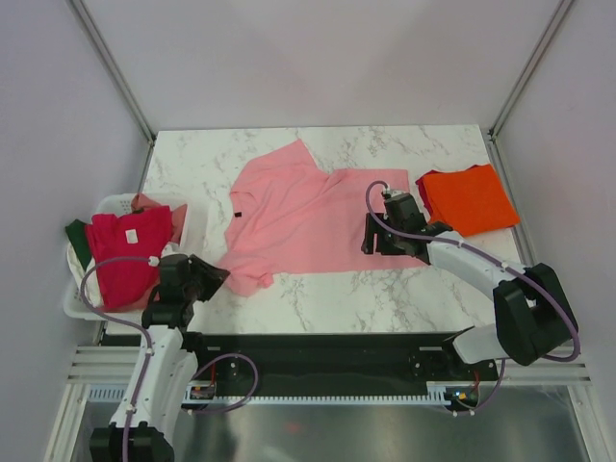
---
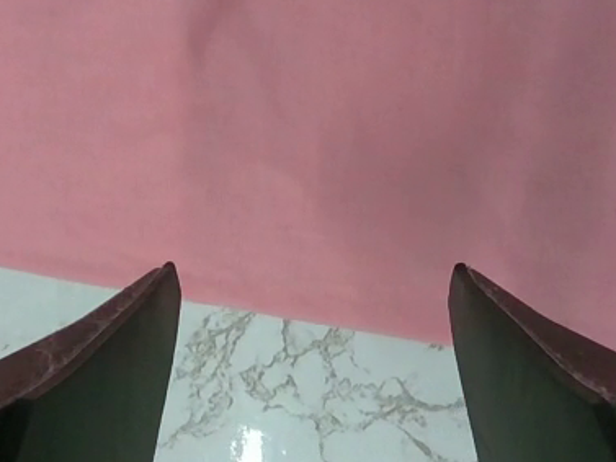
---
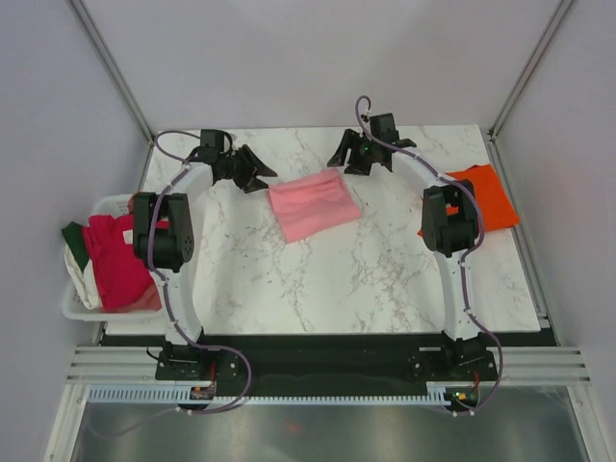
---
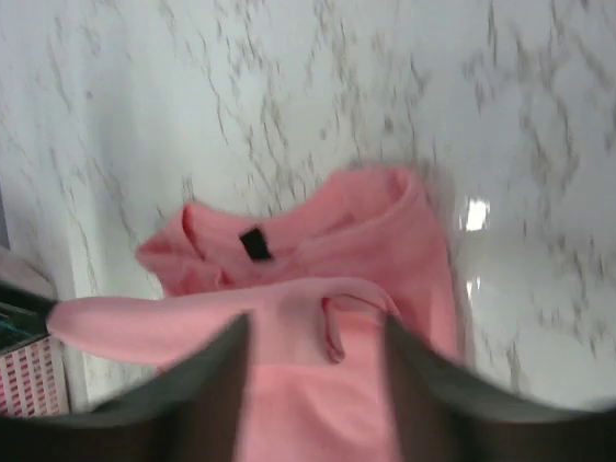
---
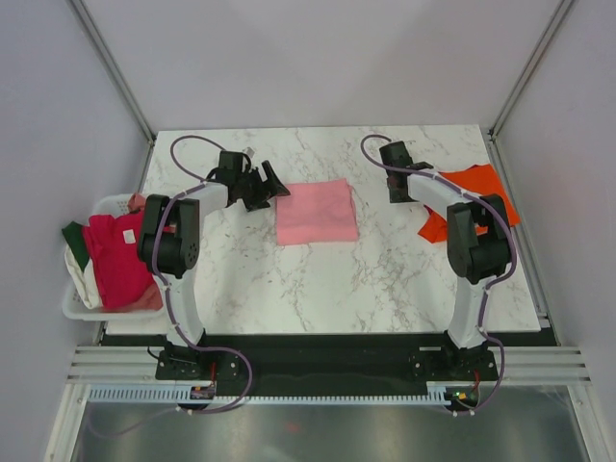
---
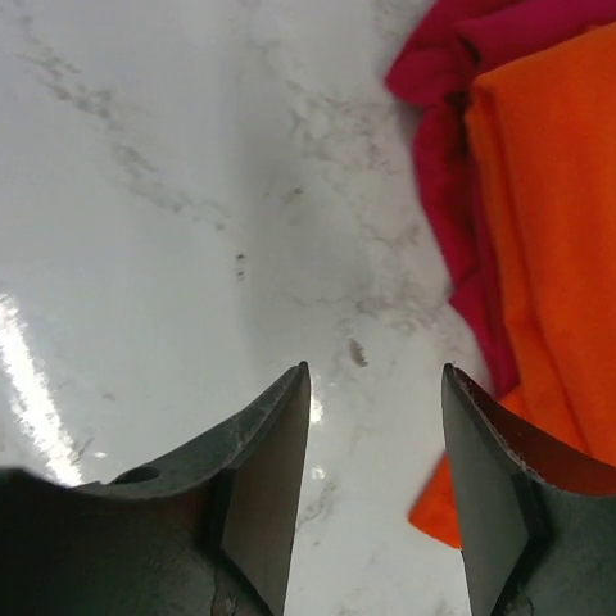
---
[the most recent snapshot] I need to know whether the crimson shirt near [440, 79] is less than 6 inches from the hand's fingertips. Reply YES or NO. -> YES
